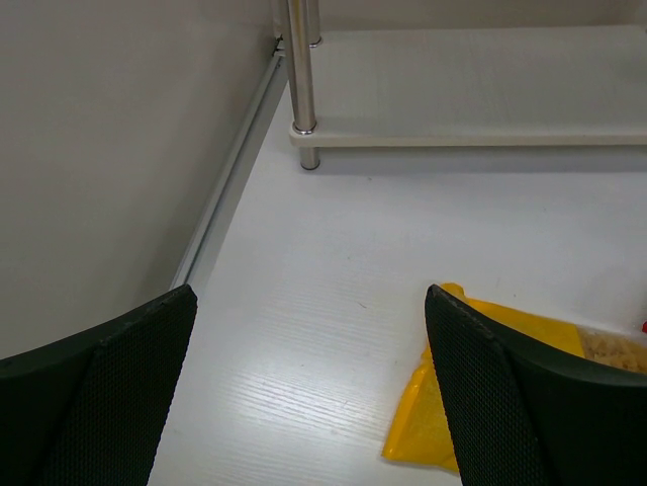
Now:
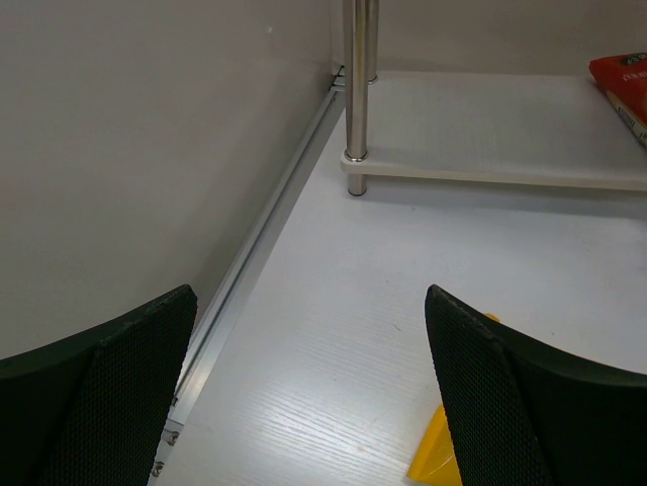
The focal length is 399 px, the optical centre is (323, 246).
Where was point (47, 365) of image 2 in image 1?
on the gripper
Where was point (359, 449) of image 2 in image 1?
[333, 432]
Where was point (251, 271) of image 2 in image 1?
[205, 260]
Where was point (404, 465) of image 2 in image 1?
[379, 443]
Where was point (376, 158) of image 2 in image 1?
[327, 129]
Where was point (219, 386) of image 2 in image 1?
[183, 385]
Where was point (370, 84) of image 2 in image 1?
[314, 48]
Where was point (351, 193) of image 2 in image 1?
[304, 167]
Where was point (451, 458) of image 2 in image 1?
[423, 433]
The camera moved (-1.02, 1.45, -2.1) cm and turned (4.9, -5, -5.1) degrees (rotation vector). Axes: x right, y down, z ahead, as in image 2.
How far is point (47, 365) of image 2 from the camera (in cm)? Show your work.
Match in image 1: it moves with the camera, so can't triangulate
Depth ≈ 7.5 cm
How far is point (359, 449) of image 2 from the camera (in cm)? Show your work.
Match in image 1: (333, 432)
Lens distortion: small
Corrected for the turn = (333, 432) rotated by (-4.9, 5, 5.1) degrees = (350, 478)
Disparity in y = 478 - 449 = 29 px
Pixels from centre = 478 - 246 = 232 px
Depth = (focal length × move down - pixels from centre × move ahead) / disparity = (399 × 1.45 - 232 × (-2.1)) / 29 = (578.55 - (-487.2)) / 29 = 1065.75 / 29 = 36.8 cm
